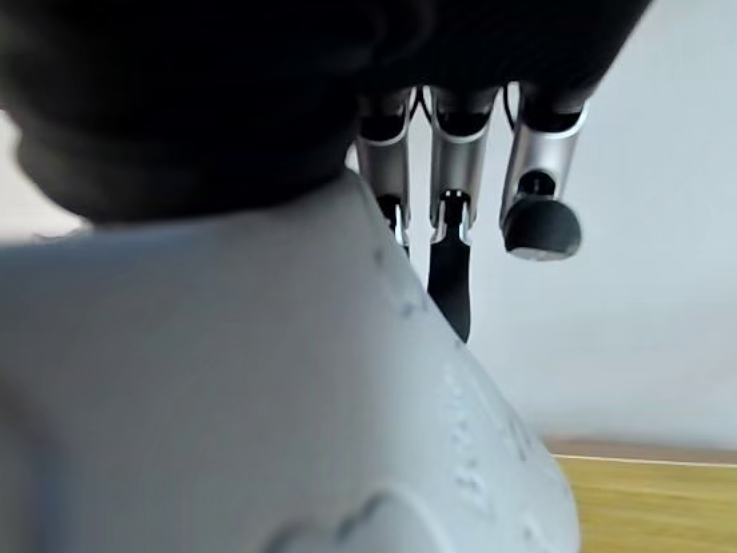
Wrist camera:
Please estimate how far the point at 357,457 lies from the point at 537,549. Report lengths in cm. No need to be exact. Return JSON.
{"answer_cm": 4}

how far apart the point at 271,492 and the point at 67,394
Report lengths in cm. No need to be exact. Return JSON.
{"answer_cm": 3}

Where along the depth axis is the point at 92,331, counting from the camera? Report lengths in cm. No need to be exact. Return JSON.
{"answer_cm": 6}

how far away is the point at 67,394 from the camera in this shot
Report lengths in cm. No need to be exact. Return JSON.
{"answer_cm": 6}

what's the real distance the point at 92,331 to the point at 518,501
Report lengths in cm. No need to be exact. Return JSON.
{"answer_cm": 8}

